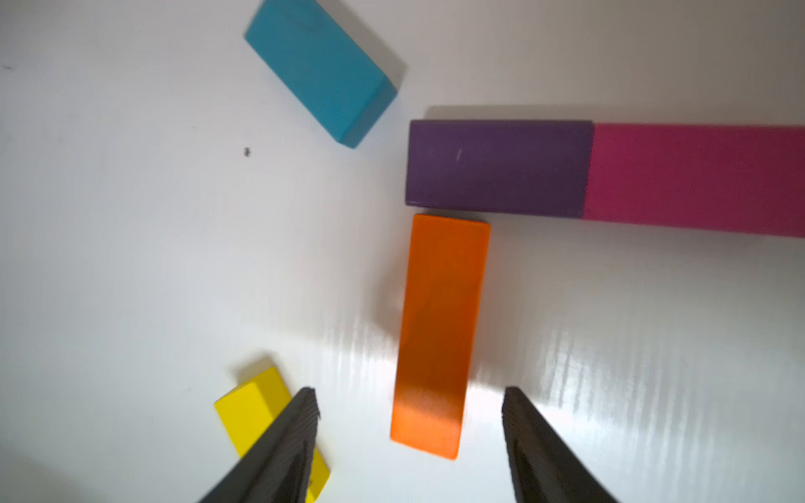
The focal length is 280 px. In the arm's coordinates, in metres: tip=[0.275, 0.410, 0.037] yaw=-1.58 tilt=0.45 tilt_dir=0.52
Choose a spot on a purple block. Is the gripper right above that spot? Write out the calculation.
Purple block: at (504, 166)
Going straight down, the gripper lands at: (412, 388)
Offset right in the picture: about 0.030 m
Offset up in the picture: about 0.076 m
Picture right, in the arm's axes = (cos(yaw), sin(yaw)) = (cos(-1.58), sin(-1.58)) = (-0.009, -1.000)
Picture up, in the arm's axes = (-sin(yaw), cos(yaw)) = (1.000, -0.009)
Move = offset right * picture right + offset up * picture up = 0.030 * (-0.009, -1.000) + 0.076 * (1.000, -0.009) = (0.076, -0.031) m
Target = tip + move = (0.275, 0.410) + (0.076, -0.031) = (0.351, 0.379) m
Length of the move = sqrt(0.076^2 + (-0.031)^2) = 0.082 m
Lined up (within 0.02 m)? 0.082 >= 0.02, so no
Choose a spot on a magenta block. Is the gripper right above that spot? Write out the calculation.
Magenta block: at (700, 177)
Going straight down, the gripper lands at: (412, 388)
Offset right in the picture: about 0.084 m
Offset up in the picture: about 0.072 m
Picture right, in the arm's axes = (cos(yaw), sin(yaw)) = (cos(-1.58), sin(-1.58)) = (-0.009, -1.000)
Picture up, in the arm's axes = (-sin(yaw), cos(yaw)) = (1.000, -0.009)
Move = offset right * picture right + offset up * picture up = 0.084 * (-0.009, -1.000) + 0.072 * (1.000, -0.009) = (0.071, -0.085) m
Target = tip + move = (0.275, 0.410) + (0.071, -0.085) = (0.346, 0.325) m
Length of the move = sqrt(0.071^2 + (-0.085)^2) = 0.111 m
Lined up (within 0.02 m)? 0.111 >= 0.02, so no
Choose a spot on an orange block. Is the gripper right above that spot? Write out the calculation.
Orange block: at (448, 242)
Going straight down, the gripper lands at: (412, 388)
Offset right in the picture: about 0.013 m
Offset up in the picture: about 0.053 m
Picture right, in the arm's axes = (cos(yaw), sin(yaw)) = (cos(-1.58), sin(-1.58)) = (-0.009, -1.000)
Picture up, in the arm's axes = (-sin(yaw), cos(yaw)) = (1.000, -0.009)
Move = offset right * picture right + offset up * picture up = 0.013 * (-0.009, -1.000) + 0.053 * (1.000, -0.009) = (0.053, -0.013) m
Target = tip + move = (0.275, 0.410) + (0.053, -0.013) = (0.328, 0.397) m
Length of the move = sqrt(0.053^2 + (-0.013)^2) = 0.055 m
Lined up (within 0.02 m)? 0.055 >= 0.02, so no
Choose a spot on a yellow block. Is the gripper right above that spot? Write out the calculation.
Yellow block: at (250, 407)
Going straight down, the gripper lands at: (412, 388)
Offset right in the picture: about -0.076 m
Offset up in the picture: about -0.019 m
Picture right, in the arm's axes = (cos(yaw), sin(yaw)) = (cos(-1.58), sin(-1.58)) = (-0.009, -1.000)
Picture up, in the arm's axes = (-sin(yaw), cos(yaw)) = (1.000, -0.009)
Move = offset right * picture right + offset up * picture up = -0.076 * (-0.009, -1.000) + (-0.019) * (1.000, -0.009) = (-0.018, 0.076) m
Target = tip + move = (0.275, 0.410) + (-0.018, 0.076) = (0.257, 0.486) m
Length of the move = sqrt((-0.018)^2 + 0.076^2) = 0.078 m
Lined up (within 0.02 m)? 0.078 >= 0.02, so no
